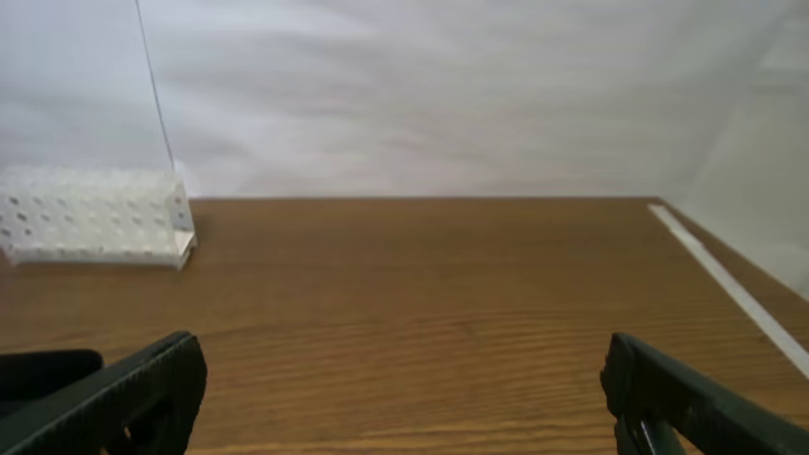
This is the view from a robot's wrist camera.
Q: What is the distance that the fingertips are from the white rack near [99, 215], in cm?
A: 44.4
